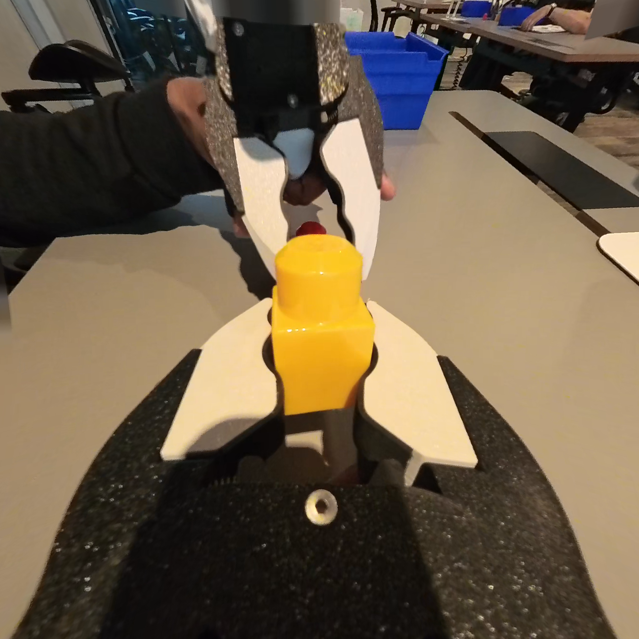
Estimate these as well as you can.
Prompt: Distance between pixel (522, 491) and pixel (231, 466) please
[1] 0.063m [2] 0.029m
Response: 1

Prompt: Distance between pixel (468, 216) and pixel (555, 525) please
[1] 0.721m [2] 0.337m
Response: 2

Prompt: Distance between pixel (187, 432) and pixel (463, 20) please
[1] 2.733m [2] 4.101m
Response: 2

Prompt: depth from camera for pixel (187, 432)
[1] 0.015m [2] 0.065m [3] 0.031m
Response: 2

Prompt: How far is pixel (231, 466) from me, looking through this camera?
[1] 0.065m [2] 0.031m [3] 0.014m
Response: 1

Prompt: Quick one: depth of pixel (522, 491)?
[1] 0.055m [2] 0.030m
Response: 1

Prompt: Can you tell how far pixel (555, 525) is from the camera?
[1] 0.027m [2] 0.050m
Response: 2

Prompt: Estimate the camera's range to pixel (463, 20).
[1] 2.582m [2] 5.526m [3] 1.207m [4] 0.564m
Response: 1

